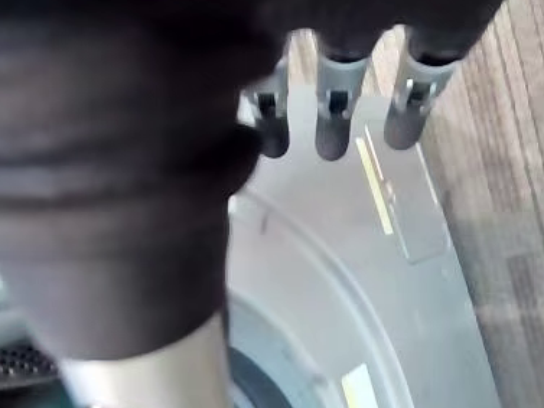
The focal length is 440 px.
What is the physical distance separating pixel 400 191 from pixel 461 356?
0.588 ft

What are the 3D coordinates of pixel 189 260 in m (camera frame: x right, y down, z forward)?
(-0.011, 0.008, 0.062)

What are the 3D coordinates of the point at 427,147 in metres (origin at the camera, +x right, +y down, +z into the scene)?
(0.177, -0.064, 0.484)

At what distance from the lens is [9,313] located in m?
0.203

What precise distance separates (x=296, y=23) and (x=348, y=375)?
300 millimetres

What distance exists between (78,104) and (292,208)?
27.4cm

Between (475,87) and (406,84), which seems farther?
(475,87)

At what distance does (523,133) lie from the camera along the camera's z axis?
0.413 meters

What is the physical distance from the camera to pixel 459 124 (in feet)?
1.492

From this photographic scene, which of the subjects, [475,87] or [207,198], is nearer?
[207,198]

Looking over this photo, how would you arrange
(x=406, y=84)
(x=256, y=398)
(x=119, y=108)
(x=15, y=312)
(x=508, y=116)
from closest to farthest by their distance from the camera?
(x=119, y=108)
(x=406, y=84)
(x=15, y=312)
(x=256, y=398)
(x=508, y=116)

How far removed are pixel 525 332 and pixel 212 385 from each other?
1.557 feet

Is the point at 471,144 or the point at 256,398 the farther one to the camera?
the point at 471,144

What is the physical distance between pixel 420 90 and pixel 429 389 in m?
0.315

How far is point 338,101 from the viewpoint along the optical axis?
148 millimetres

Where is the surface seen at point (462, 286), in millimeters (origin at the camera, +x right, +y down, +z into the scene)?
(207, 90, 459)

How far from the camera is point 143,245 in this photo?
0.185ft

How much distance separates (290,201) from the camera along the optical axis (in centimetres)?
31.7

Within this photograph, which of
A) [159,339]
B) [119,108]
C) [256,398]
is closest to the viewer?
[119,108]

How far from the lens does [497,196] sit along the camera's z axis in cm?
44.1

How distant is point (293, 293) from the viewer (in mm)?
302

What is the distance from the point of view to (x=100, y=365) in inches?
2.65

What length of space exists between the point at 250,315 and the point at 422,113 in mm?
172
